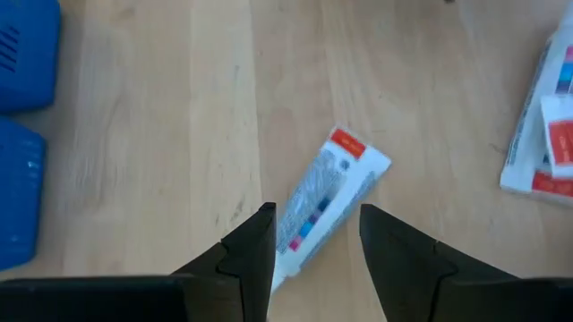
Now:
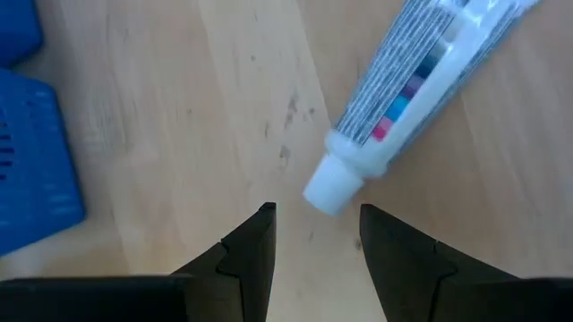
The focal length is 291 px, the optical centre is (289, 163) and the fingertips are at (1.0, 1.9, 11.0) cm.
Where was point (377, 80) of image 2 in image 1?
[295, 208]
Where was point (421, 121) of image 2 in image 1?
[320, 240]
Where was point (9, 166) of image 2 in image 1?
out of view
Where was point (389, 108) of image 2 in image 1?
[301, 229]
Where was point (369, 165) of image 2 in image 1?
[287, 267]
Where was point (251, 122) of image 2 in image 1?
[206, 211]
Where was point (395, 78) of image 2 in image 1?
[305, 209]
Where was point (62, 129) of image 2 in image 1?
[41, 176]
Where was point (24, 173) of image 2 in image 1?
out of view
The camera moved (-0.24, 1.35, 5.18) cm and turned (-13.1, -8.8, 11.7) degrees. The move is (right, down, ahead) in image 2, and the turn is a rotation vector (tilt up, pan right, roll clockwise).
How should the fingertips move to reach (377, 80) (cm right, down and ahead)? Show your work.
In image 1: (295, 208)
Lens distortion: small
Corrected for the turn = (295, 208) rotated by (13.1, 8.8, -11.7) degrees = (342, 135)
Shift in y = 135 - 80 = 55 px
Pixels from centre = 135 - 163 = -28 px
Depth = (focal length * move down - pixels from centre * move ahead) / shift = (291 * 1.35 - (-28) * 5.18) / 55 = (392.85 - (-145.04)) / 55 = 537.89 / 55 = 9.8 cm
Right of the camera = (x - centre x) * depth / focal length = (377 - 289) * 9.8 / 291 = 3.0 cm
Down from the camera = (y - centre y) * depth / focal length = (80 - 163) * 9.8 / 291 = -2.8 cm
From the fingertips = (right, down, depth) - fingertips = (3.0, -2.8, 9.8) - (1.0, 1.9, 11.0) = (2.0, -4.7, -1.2) cm
Between the fingers? no
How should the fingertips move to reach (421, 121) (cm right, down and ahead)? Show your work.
In image 1: (320, 240)
Lens distortion: small
Corrected for the turn = (320, 240) rotated by (13.1, 8.8, -11.7) degrees = (373, 161)
Shift in x = 373 - 421 = -48 px
Pixels from centre = 373 - 289 = 84 px
Depth = (focal length * move right - pixels from centre * move ahead) / shift = (291 * (-0.24) - 84 * 5.18) / (-48) = (-69.84 - 435.12) / (-48) = -504.96 / (-48) = 10.5 cm
Right of the camera = (x - centre x) * depth / focal length = (421 - 289) * 10.5 / 291 = 4.8 cm
Down from the camera = (y - centre y) * depth / focal length = (121 - 163) * 10.5 / 291 = -1.5 cm
From the fingertips = (right, down, depth) - fingertips = (4.8, -1.5, 10.5) - (1.0, 1.9, 11.0) = (3.8, -3.4, -0.5) cm
Between the fingers? no
